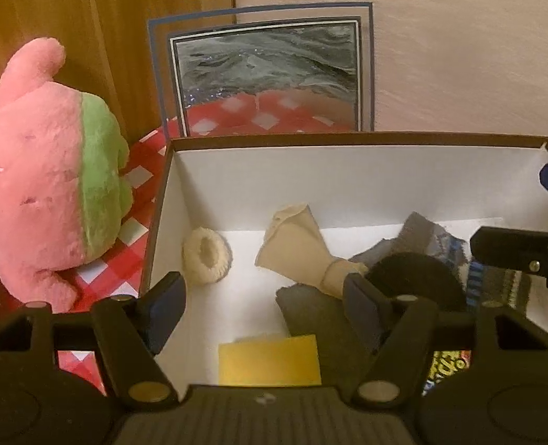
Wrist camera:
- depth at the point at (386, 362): 7 centimeters
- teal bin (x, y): No teal bin in this image
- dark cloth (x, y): (303, 312)
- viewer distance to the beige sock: 33 centimeters
